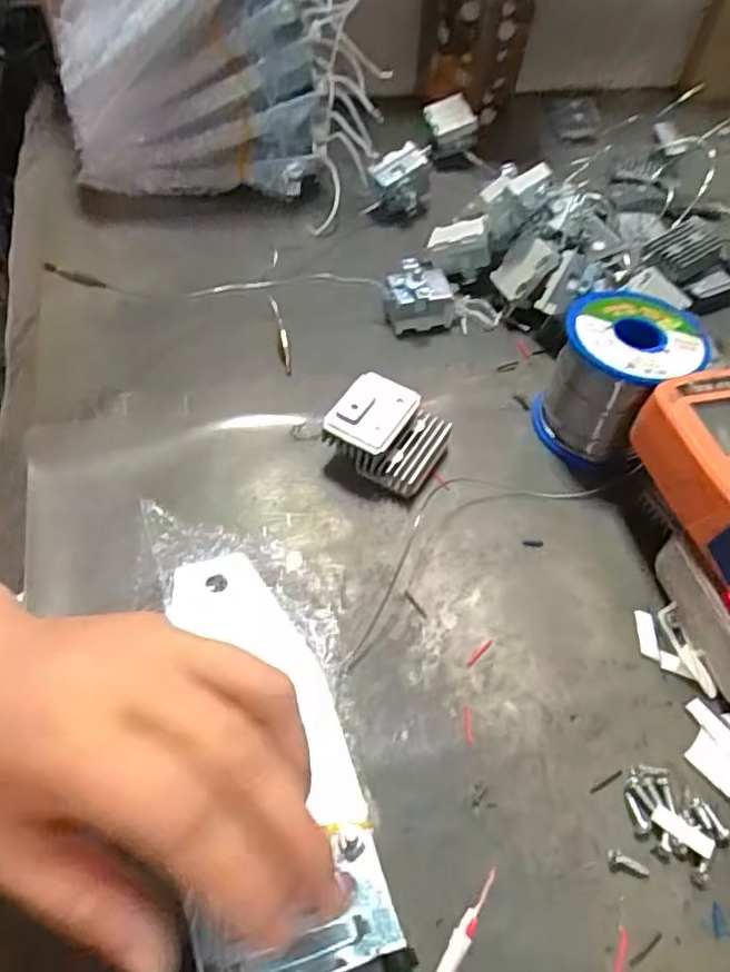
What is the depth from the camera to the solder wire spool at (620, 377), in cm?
33.4
